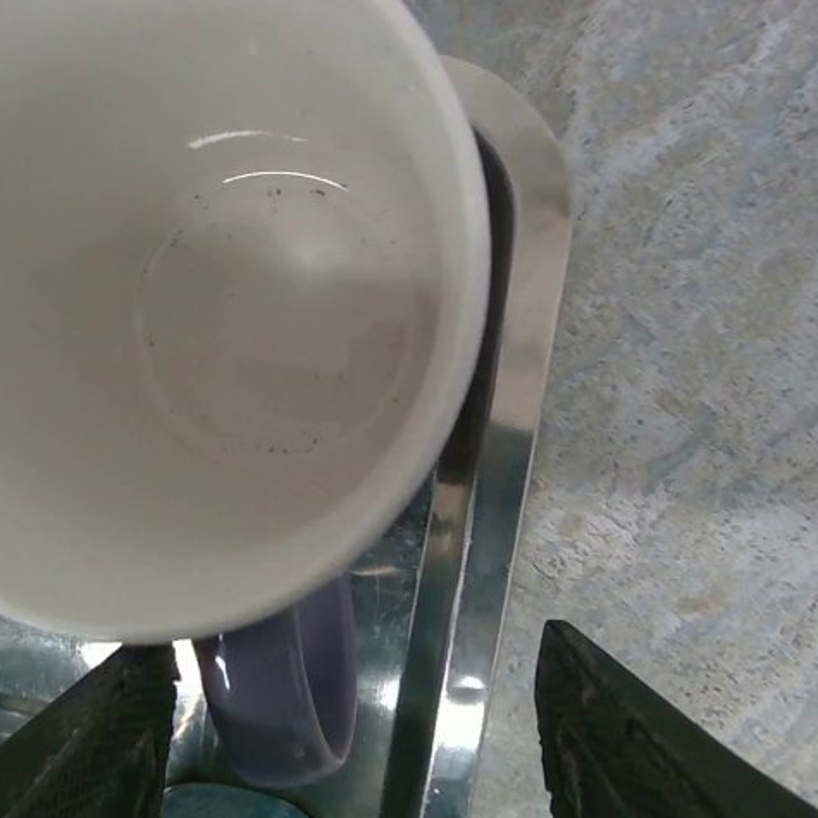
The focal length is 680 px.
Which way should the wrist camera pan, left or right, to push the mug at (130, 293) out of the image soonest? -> Right
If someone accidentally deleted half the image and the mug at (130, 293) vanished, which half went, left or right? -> Left
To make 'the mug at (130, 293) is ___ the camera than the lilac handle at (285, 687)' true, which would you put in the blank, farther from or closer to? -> Farther from
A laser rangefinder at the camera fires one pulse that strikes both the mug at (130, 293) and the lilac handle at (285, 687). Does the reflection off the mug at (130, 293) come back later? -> Yes
